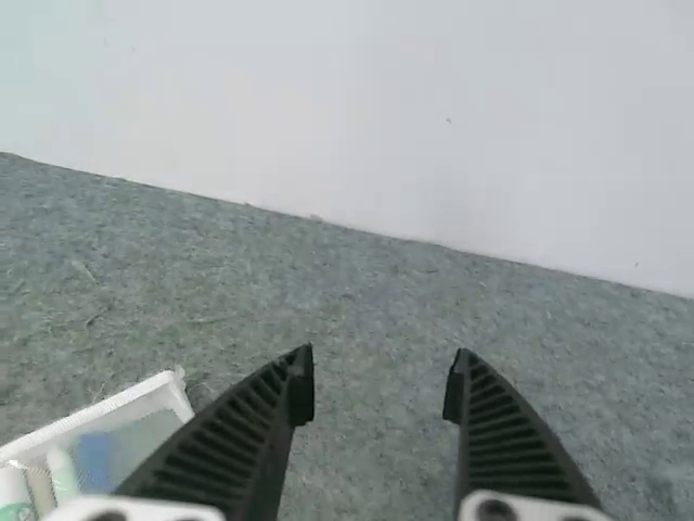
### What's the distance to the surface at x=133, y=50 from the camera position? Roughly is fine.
397 mm

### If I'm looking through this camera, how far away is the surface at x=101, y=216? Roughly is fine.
421 mm

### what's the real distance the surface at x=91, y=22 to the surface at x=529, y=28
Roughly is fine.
333 mm

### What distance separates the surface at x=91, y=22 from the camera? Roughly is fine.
385 mm

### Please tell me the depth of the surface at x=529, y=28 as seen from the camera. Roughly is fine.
340 mm

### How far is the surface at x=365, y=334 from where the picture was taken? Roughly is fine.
376 mm

